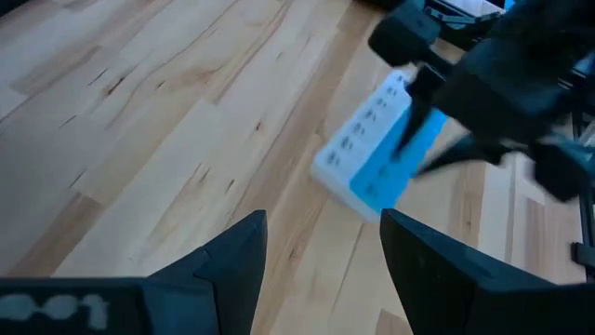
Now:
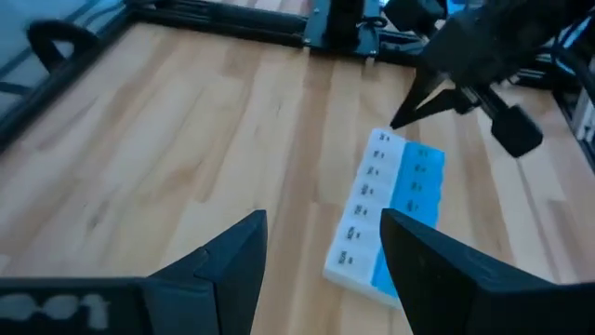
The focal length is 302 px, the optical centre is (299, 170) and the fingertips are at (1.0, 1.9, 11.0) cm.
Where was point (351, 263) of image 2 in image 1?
[338, 165]
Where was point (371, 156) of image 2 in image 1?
[374, 103]
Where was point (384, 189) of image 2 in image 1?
[375, 133]
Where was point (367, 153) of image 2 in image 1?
[371, 99]
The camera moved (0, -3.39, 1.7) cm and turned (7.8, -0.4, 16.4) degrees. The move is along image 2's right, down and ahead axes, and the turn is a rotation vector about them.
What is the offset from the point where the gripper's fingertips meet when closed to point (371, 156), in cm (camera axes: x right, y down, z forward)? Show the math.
In image 1: (374, 103)
Lens distortion: small
Without the rotation = (374, 103) rotated by (-7.8, 0.4, -16.4) degrees = (359, 126)
Parallax in y = 126 − 156 = -30 px
Pixels from centre = 126 − 170 = -44 px
Depth = (focal length × move down − pixels from centre × move ahead) / parallax = (302 × (-3.39) − (-44) × 1.7) / (-30) = (-1023.78 − (-74.8)) / (-30) = -948.98 / (-30) = 31.6 cm
Right of the camera = (x − centre x) × depth / focal length = (371 − 299) × 31.6 / 302 = 7.5 cm
Down from the camera = (y − centre y) × depth / focal length = (156 − 170) × 31.6 / 302 = -1.5 cm
Offset = (right, down, depth) − fingertips = (7.5, -1.5, 31.6) − (1.0, 1.9, 11.0) = (6.5, -3.4, 20.6) cm
If I closed now, would that point be between the fingertips? no
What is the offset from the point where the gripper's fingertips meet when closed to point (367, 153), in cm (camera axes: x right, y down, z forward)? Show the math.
In image 1: (371, 99)
Lens distortion: small
Without the rotation = (371, 99) rotated by (-7.8, 0.4, -16.4) degrees = (355, 124)
Parallax in y = 124 − 153 = -29 px
Pixels from centre = 124 − 170 = -46 px
Depth = (focal length × move down − pixels from centre × move ahead) / parallax = (302 × (-3.39) − (-46) × 1.7) / (-29) = (-1023.78 − (-78.2)) / (-29) = -945.58 / (-29) = 32.6 cm
Right of the camera = (x − centre x) × depth / focal length = (367 − 299) × 32.6 / 302 = 7.3 cm
Down from the camera = (y − centre y) × depth / focal length = (153 − 170) × 32.6 / 302 = -1.8 cm
Offset = (right, down, depth) − fingertips = (7.3, -1.8, 32.6) − (1.0, 1.9, 11.0) = (6.3, -3.7, 21.6) cm
If I closed now, would that point be between the fingertips? no
